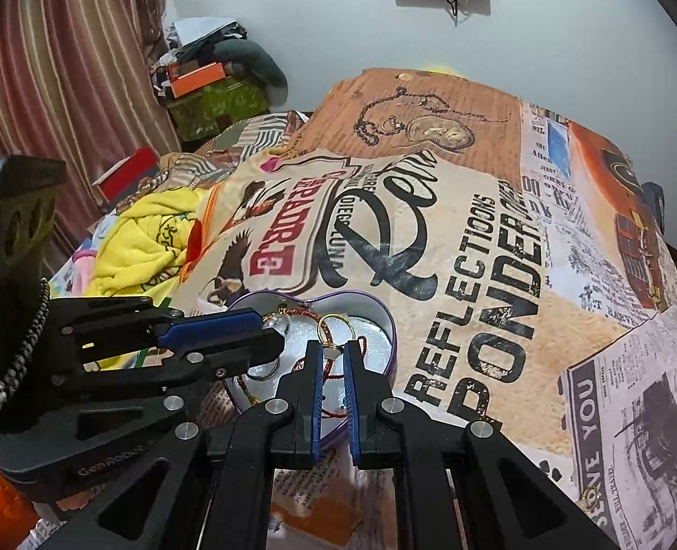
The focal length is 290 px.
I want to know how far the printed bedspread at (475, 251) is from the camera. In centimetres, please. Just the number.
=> 19.8
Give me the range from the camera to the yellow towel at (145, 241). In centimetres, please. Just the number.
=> 38.7
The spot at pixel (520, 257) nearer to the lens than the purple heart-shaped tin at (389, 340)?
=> no
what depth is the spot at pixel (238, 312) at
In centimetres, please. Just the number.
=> 14.4
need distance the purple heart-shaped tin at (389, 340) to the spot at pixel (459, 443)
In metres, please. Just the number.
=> 0.085
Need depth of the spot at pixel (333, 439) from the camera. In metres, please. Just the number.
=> 0.128
